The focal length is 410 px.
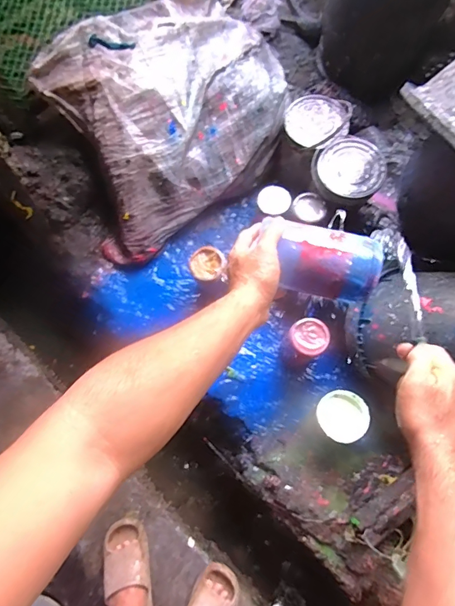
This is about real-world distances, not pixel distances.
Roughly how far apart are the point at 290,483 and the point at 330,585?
561 mm

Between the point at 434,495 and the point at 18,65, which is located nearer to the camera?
the point at 434,495

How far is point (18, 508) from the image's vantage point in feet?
0.86

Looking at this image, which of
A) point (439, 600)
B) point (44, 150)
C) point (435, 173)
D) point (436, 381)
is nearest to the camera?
point (439, 600)

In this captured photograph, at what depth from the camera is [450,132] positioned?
74.0 centimetres

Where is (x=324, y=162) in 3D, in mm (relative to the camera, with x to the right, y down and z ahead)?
(258, -374, 1089)

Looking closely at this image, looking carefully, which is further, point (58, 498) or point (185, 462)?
point (185, 462)

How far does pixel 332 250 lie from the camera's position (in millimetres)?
548

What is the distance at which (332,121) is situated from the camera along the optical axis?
1149 mm

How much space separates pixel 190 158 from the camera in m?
1.13

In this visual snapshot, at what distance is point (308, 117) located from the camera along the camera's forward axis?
1153 mm

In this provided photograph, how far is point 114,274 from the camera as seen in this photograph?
1.23 meters

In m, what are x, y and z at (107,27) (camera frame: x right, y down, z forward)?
(-0.338, -0.780, 1.135)

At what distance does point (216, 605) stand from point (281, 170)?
1.26 m

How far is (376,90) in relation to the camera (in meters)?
1.31

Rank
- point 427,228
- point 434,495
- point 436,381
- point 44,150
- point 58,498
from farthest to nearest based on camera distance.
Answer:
1. point 44,150
2. point 427,228
3. point 436,381
4. point 434,495
5. point 58,498

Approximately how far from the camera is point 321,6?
1434mm

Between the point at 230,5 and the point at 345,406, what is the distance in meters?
1.46

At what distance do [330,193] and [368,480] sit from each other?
0.75 metres

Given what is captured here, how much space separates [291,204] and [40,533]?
1003 mm

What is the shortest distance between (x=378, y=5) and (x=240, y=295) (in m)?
1.04

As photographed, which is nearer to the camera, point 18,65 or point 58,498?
point 58,498

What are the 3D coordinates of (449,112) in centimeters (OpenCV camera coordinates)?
(41.1, -35.3, 76.6)
